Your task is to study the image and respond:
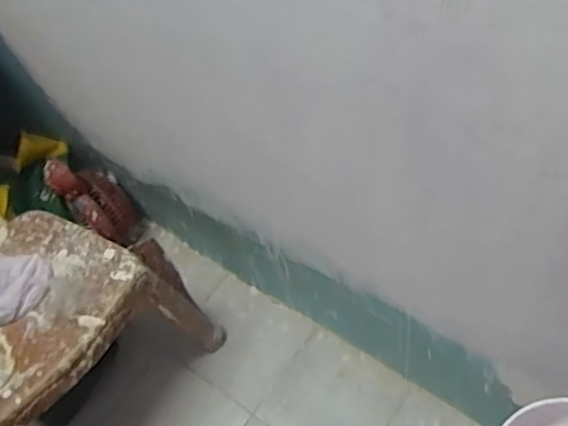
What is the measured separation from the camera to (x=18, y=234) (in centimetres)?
152.0

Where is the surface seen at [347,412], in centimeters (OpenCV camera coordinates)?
(16.9, 51.0, 157.4)

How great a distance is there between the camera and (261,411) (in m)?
1.592

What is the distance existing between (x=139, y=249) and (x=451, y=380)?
2.391ft

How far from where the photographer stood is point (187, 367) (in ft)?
5.248

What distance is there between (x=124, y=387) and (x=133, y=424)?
0.097 meters

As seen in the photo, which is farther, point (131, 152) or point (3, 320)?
point (131, 152)

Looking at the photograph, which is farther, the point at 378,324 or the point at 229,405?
the point at 229,405

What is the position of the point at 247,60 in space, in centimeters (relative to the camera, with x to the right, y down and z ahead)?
(-5.8, -28.1, 117.4)

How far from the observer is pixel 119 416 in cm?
156.7

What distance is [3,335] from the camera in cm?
136.7

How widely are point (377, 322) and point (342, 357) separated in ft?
0.822

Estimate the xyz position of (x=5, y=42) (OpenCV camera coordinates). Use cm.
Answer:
(-61.7, -38.9, 155.2)

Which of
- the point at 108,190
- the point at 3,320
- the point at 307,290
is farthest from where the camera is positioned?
the point at 108,190

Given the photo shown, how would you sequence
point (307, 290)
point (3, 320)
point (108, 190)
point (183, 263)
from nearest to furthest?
point (3, 320) < point (307, 290) < point (108, 190) < point (183, 263)

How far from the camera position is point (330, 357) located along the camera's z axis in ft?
5.313

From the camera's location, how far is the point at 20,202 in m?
1.821

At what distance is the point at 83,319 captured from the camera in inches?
51.59

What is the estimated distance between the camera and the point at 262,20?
42.68 inches

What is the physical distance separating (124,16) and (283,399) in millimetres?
964

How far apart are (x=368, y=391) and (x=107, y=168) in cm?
96.6

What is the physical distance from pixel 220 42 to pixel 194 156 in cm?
31.7

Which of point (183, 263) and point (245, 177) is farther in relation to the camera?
point (183, 263)
